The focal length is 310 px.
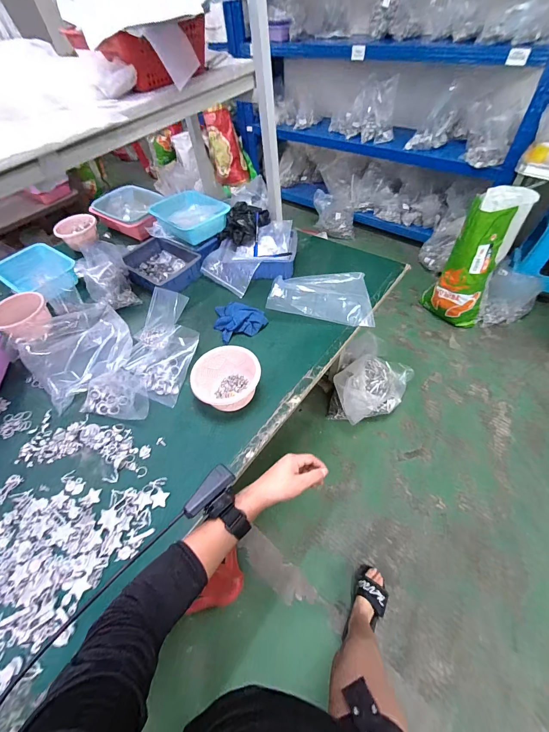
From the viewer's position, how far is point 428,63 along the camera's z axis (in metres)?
1.53

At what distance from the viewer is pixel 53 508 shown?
59.1cm

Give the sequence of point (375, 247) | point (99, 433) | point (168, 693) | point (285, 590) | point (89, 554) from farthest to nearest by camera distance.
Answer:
point (375, 247) > point (285, 590) > point (168, 693) > point (99, 433) > point (89, 554)

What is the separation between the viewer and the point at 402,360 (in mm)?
1370

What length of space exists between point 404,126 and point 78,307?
1.92 m

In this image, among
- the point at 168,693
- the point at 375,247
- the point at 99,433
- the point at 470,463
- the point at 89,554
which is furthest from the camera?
the point at 375,247

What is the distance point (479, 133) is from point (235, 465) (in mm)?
2018

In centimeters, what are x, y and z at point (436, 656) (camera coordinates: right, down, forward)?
(48.5, 86.8, 92.2)

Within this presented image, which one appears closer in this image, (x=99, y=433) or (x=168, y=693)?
(x=99, y=433)

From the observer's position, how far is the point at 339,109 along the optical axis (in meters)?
1.89

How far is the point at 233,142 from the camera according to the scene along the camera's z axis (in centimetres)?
227.9

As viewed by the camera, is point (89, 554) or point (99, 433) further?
point (99, 433)

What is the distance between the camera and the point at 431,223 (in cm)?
191.4

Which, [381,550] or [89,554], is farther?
[381,550]

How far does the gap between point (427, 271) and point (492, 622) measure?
162.7 cm

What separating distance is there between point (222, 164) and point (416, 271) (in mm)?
1595

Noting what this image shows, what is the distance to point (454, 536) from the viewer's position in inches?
42.89

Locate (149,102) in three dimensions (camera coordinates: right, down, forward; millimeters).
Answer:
(-240, -507, 595)

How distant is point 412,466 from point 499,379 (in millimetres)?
635

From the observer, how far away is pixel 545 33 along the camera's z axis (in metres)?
1.19

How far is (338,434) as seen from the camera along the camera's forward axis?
130.4 centimetres

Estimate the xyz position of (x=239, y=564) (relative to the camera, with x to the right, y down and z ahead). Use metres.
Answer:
(-0.123, 0.695, 1.079)

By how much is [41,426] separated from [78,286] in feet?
1.51
